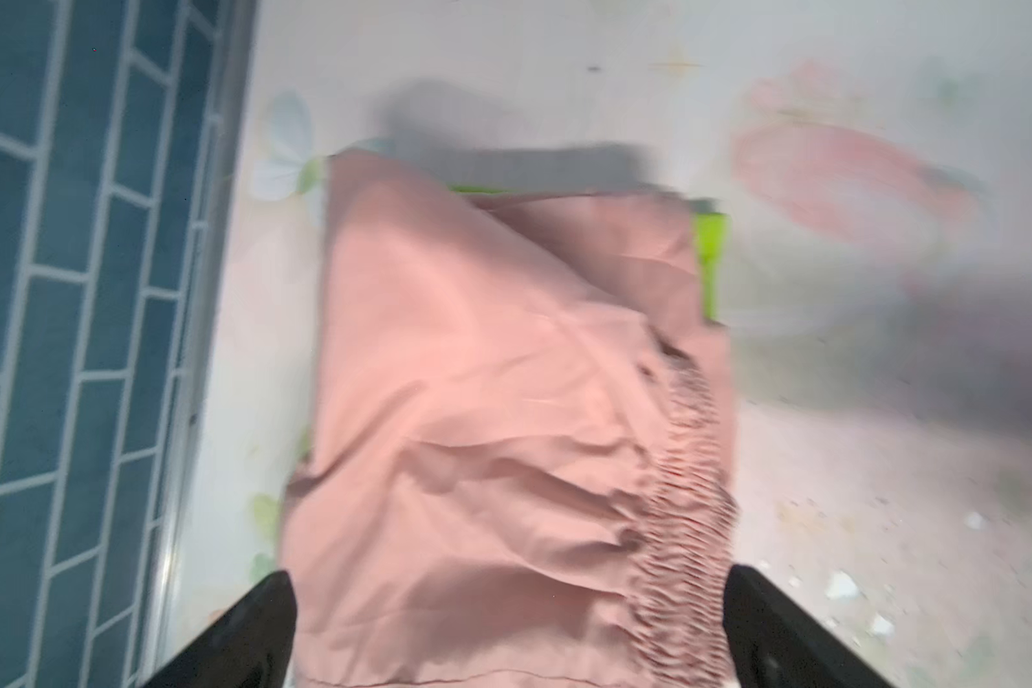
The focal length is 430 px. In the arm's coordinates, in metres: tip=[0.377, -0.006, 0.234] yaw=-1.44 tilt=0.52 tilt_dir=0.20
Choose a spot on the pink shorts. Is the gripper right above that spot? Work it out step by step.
Pink shorts: pixel (473, 415)
Spot straight below the gripper: (514, 436)
Offset right in the image: about -0.025 m
Offset up in the image: about 0.012 m
Image right, in the arm's axes = (cos(yaw), sin(yaw)) = (cos(-1.44), sin(-1.44)) = (0.130, -0.991)
Image up, in the arm's axes = (-sin(yaw), cos(yaw)) = (0.991, 0.130)
Move = offset right * image right + offset up * image up = -0.025 * (0.130, -0.991) + 0.012 * (0.991, 0.130) = (0.009, 0.026) m
Target = tip + move = (0.377, -0.006) + (0.009, 0.026) = (0.386, 0.020) m
Distance to move = sqrt(0.009^2 + 0.026^2) = 0.028 m
Lined up (within 0.02 m)? 0.028 >= 0.02, so no
